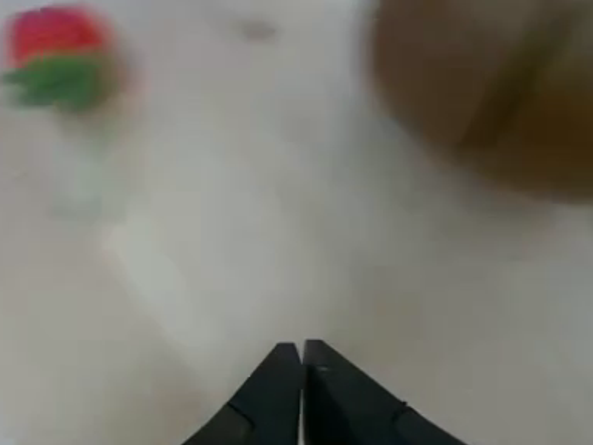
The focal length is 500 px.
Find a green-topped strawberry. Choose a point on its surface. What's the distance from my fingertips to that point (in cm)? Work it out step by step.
Where the fingertips would meet: pixel (301, 364), depth ≈ 11.0 cm
Green-topped strawberry: pixel (59, 78), depth ≈ 12.3 cm
Ahead = object depth − fingertip depth = 12.3 − 11.0 = 1.3 cm
Right of the fingertips ≈ -5.8 cm
Down from the fingertips ≈ -6.8 cm
Distance = √(ahead² + right² + down²) = √(1.3² + (-5.8)² + (-6.8)²) = 9.0 cm
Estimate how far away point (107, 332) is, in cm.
12.4
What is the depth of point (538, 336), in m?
0.11
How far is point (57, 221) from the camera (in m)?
0.13
